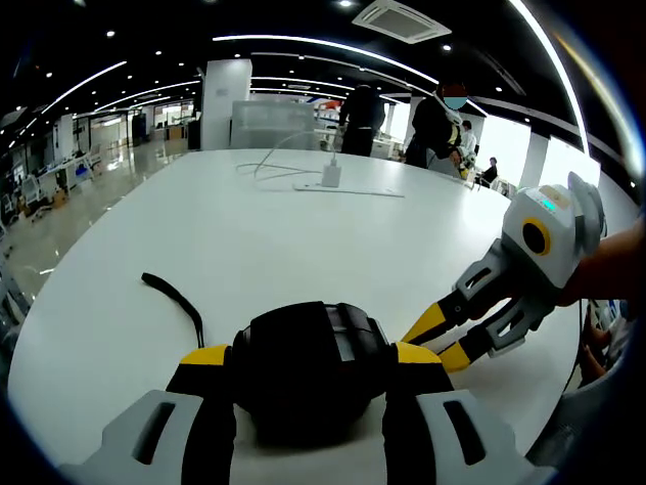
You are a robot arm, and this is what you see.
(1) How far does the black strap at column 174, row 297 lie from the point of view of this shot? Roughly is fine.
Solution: Estimated at 172 mm.
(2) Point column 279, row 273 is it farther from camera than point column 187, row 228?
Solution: No.
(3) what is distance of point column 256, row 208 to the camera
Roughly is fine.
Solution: It's roughly 367 mm from the lens.
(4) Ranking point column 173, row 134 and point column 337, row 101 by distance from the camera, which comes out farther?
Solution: I'd go with point column 337, row 101.
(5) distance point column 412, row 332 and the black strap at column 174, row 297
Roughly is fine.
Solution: Around 225 mm, point to point.
